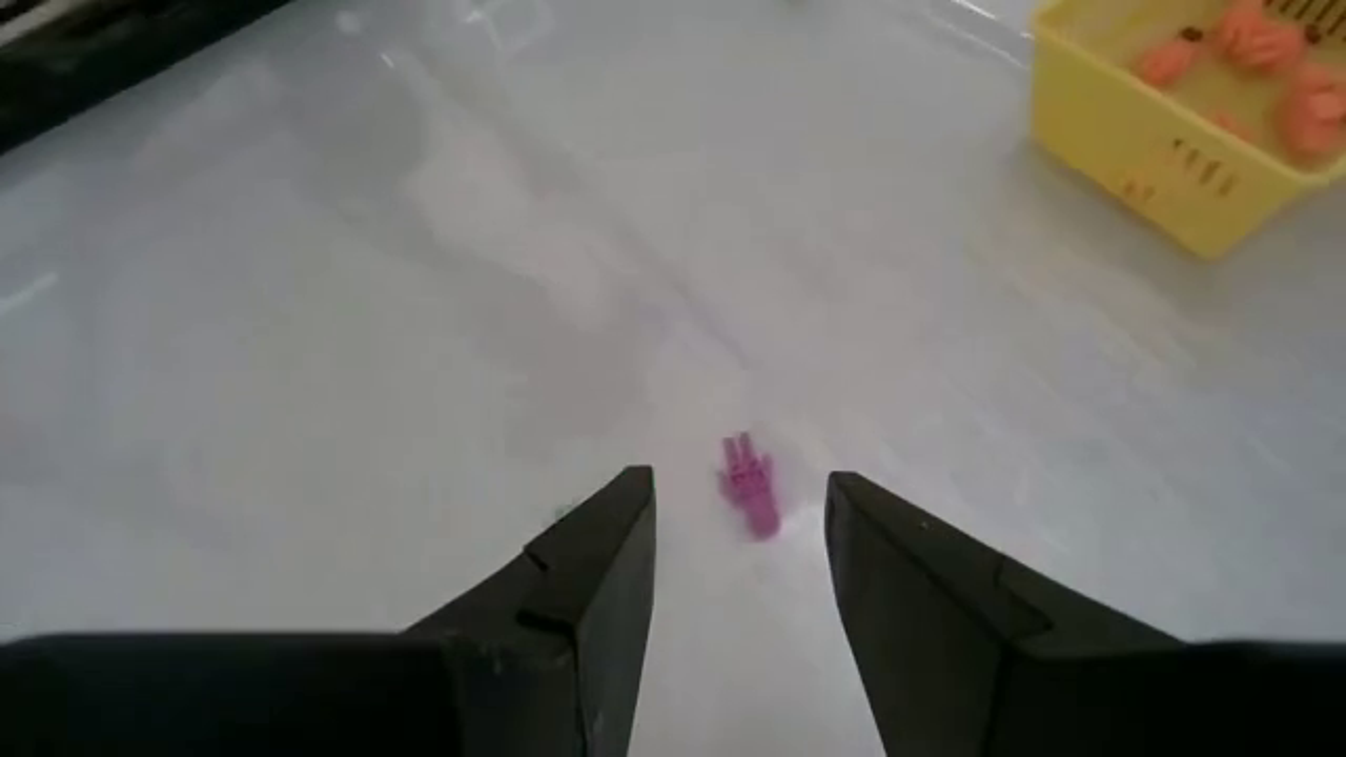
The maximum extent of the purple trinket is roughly 4 centimetres.
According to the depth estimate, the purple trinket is 25 centimetres from the camera.
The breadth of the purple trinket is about 2 centimetres.
